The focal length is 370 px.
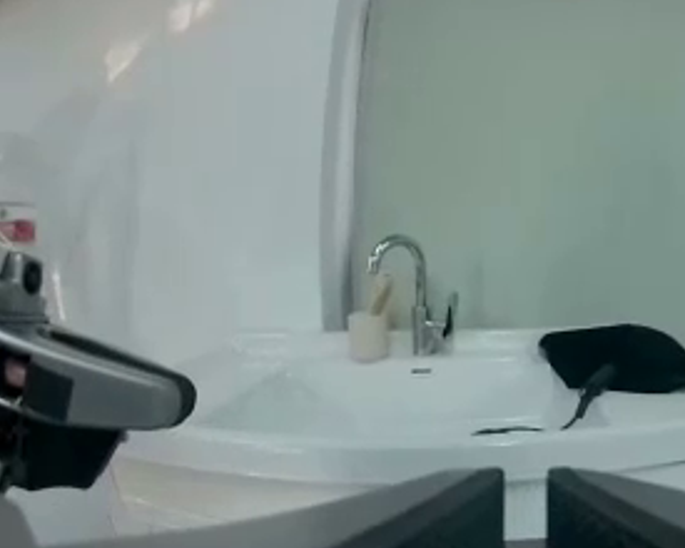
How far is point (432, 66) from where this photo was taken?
99.0 cm

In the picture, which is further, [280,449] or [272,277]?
[272,277]

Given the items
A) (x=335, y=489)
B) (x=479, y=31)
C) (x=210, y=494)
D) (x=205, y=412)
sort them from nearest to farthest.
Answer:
(x=335, y=489), (x=210, y=494), (x=205, y=412), (x=479, y=31)

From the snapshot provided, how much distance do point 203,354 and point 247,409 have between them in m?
0.38

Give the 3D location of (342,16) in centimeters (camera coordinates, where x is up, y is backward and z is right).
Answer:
(69.9, -97.3, -5.1)

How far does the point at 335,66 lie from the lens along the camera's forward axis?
970 millimetres

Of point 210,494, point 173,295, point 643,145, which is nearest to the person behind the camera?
point 210,494

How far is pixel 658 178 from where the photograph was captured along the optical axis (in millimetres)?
761

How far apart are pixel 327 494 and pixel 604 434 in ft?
1.09

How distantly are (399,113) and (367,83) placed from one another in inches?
5.49

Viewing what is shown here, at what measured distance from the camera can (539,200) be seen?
2.914 ft

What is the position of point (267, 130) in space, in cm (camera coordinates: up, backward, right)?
(36.1, -100.8, -20.6)

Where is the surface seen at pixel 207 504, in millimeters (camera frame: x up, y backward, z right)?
(-310, -517, -210)

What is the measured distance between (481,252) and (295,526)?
3.128 ft

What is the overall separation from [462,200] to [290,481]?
0.78 metres

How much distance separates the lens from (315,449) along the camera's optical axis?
0.43 metres

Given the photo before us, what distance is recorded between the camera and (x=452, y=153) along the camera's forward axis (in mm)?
971

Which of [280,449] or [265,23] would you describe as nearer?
[280,449]

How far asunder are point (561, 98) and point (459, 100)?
0.29 metres

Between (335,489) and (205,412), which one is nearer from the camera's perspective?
(335,489)

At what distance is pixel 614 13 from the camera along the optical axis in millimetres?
790

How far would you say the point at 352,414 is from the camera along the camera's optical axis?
79.5 cm

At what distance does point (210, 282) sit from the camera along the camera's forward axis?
107.7cm
